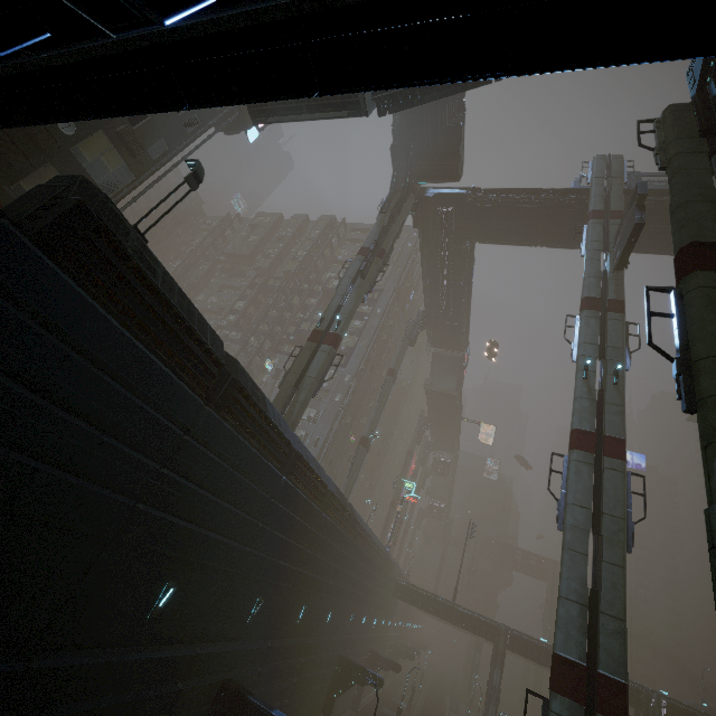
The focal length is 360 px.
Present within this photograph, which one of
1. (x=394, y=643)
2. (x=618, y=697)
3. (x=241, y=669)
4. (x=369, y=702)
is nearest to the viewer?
(x=618, y=697)

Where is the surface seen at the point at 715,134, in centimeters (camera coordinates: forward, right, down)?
(1071, 1069, -668)

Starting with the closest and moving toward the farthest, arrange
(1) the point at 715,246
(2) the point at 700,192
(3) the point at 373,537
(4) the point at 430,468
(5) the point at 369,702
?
1. (1) the point at 715,246
2. (2) the point at 700,192
3. (3) the point at 373,537
4. (5) the point at 369,702
5. (4) the point at 430,468

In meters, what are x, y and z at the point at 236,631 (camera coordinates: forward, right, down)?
(13.97, -4.74, 10.67)

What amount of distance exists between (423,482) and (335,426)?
146ft

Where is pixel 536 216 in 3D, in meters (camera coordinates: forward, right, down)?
(31.92, 15.91, -12.62)

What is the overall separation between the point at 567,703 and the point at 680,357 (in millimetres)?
12230

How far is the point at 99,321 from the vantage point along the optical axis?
7004 mm

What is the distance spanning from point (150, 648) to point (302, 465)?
8.21m

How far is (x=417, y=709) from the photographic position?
4562 centimetres

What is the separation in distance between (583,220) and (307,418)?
34.3 m

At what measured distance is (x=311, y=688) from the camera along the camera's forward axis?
22812mm

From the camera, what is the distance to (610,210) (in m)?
25.6

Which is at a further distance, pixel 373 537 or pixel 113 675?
pixel 373 537

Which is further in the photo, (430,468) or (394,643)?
(430,468)

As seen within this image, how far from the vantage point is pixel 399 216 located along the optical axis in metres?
30.6

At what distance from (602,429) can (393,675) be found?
6332 cm

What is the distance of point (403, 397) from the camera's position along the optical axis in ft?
233

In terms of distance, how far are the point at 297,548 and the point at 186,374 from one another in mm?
11434

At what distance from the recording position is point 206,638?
12312mm

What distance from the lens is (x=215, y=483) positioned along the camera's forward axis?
1095 centimetres

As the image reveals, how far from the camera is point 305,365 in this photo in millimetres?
22609

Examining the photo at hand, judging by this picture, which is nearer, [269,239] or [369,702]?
[369,702]
